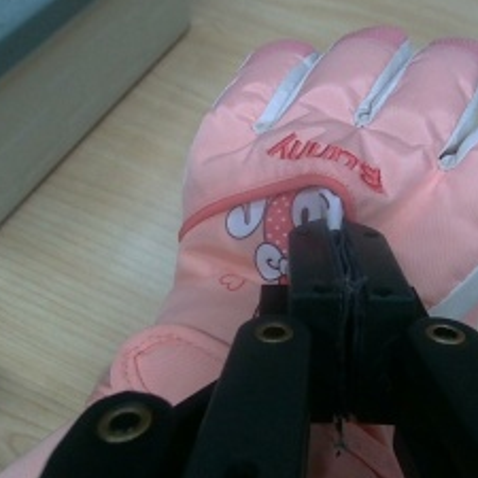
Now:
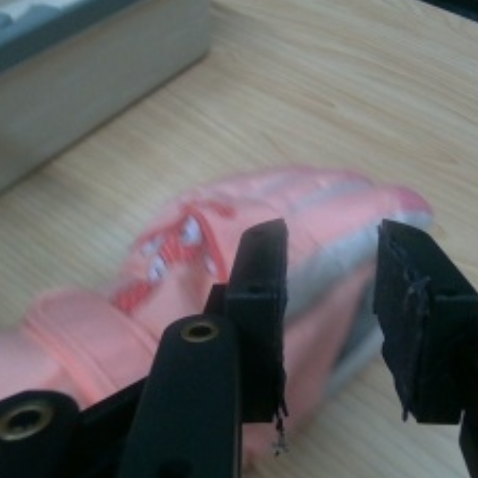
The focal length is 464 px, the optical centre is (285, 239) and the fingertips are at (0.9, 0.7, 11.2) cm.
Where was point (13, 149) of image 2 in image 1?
[10, 171]
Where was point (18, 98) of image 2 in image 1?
[9, 113]
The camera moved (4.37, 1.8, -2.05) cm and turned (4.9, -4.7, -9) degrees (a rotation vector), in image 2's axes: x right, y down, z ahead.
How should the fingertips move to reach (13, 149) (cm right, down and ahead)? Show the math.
In image 1: (10, 171)
Lens distortion: small
With the camera's turn undone = (10, 171) rotated by (-4.9, 4.7, 9) degrees = (72, 176)
Shift in x = 72 - 13 = 59 px
Pixels from centre = 72 - 285 = -213 px
Depth = (focal length * move right - pixels from centre * move ahead) / shift = (464 * 4.37 - (-213) * (-2.05)) / 59 = (2027.68 - 436.65) / 59 = 1591.03 / 59 = 27.0 cm
Right of the camera: about -16.0 cm
Down from the camera: about -5.3 cm
Offset = (right, down, depth) - fingertips = (-16.0, -5.3, 27.0) - (0.9, 0.7, 11.2) = (-16.9, -6.0, 15.8) cm
Between the fingers? no
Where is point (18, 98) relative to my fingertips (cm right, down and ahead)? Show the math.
In image 1: (9, 113)
Lens distortion: small
With the camera's turn undone = (9, 113) rotated by (-4.9, 4.7, 9) degrees = (82, 123)
Shift in x = 82 - 18 = 64 px
Pixels from centre = 82 - 285 = -203 px
Depth = (focal length * move right - pixels from centre * move ahead) / shift = (464 * 4.37 - (-203) * (-2.05)) / 64 = (2027.68 - 416.15) / 64 = 1611.53 / 64 = 25.2 cm
Right of the camera: about -14.7 cm
Down from the camera: about -7.7 cm
Offset = (right, down, depth) - fingertips = (-14.7, -7.7, 25.2) - (0.9, 0.7, 11.2) = (-15.6, -8.4, 14.0) cm
Between the fingers? no
